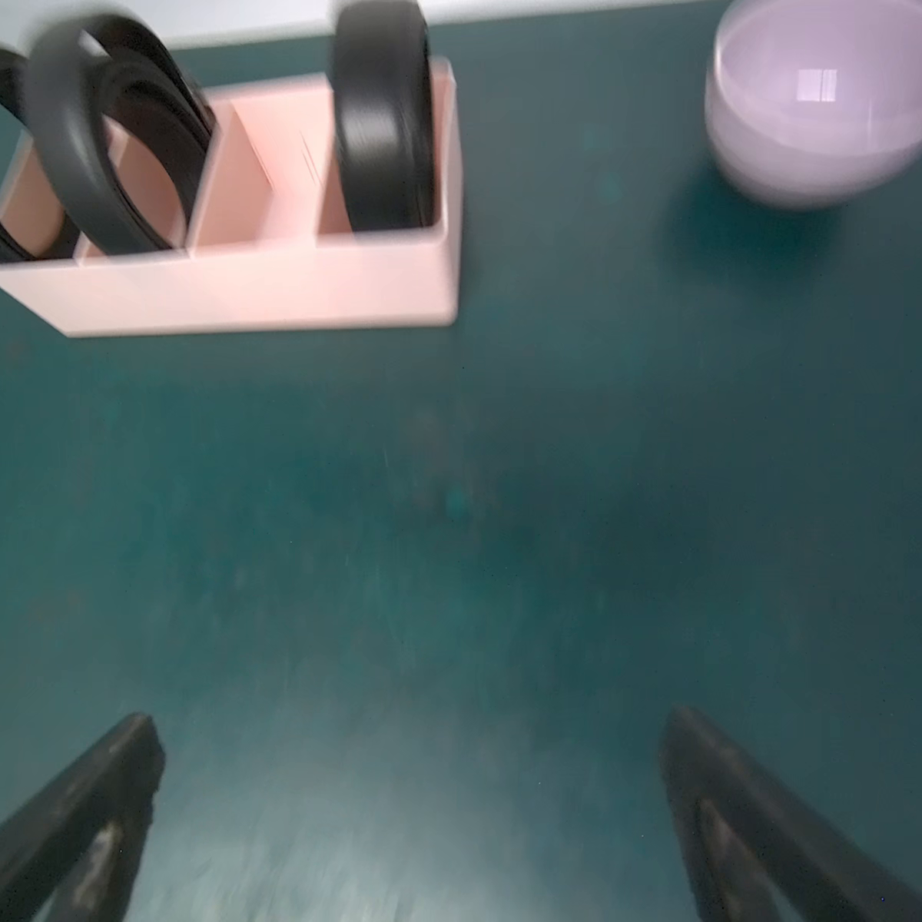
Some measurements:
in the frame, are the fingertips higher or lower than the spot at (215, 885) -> In the frame, the fingertips appear higher than the spot at (215, 885).
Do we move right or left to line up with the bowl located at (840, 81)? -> Right, as far as I can tell.
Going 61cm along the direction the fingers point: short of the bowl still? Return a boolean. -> False
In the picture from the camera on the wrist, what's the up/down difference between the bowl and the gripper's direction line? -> Shift 13.7cm up to line up.
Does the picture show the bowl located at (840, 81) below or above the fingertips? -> The bowl located at (840, 81) appears above the fingertips in the picture.
